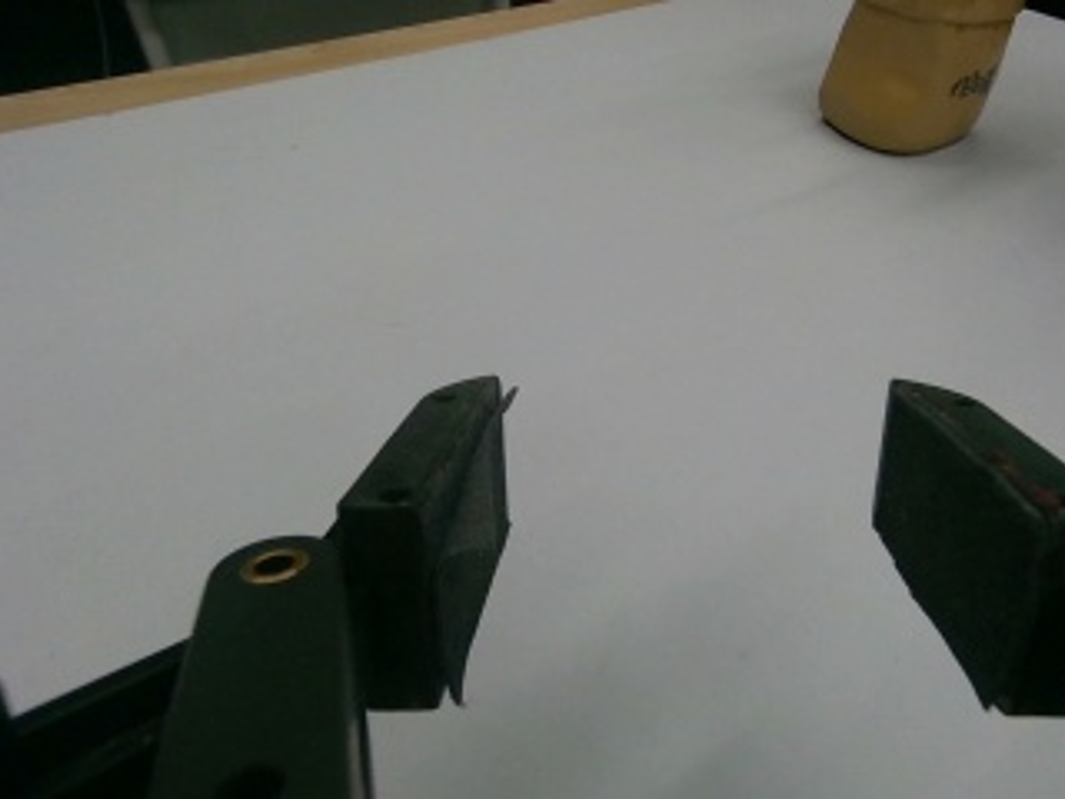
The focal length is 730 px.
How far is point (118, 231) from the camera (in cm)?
26.5
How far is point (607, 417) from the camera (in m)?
0.21
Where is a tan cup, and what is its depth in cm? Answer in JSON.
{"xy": [920, 54], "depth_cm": 31.8}
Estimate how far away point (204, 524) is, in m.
0.18
